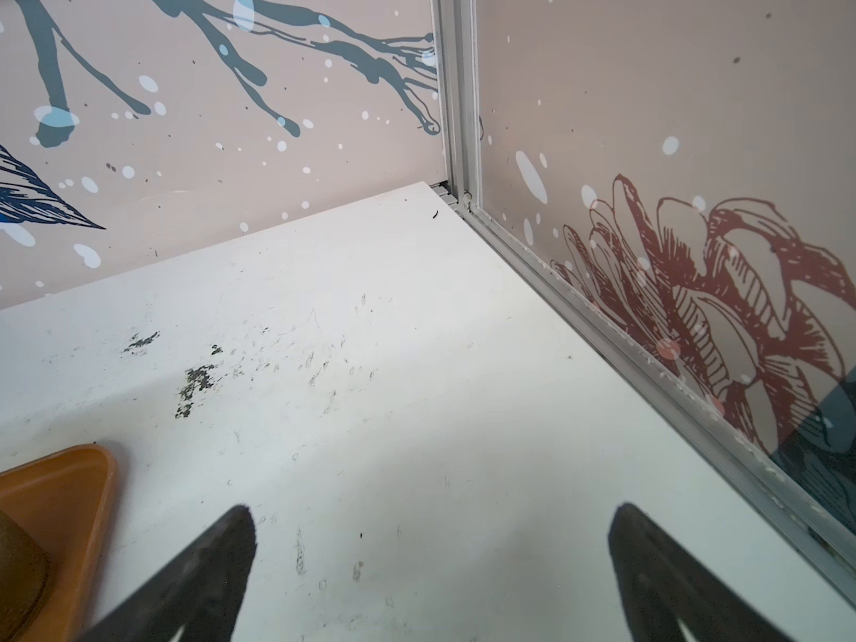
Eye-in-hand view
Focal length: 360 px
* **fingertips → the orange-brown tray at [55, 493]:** 11 inches
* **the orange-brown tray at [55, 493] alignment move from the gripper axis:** 9 inches left / 4 inches down
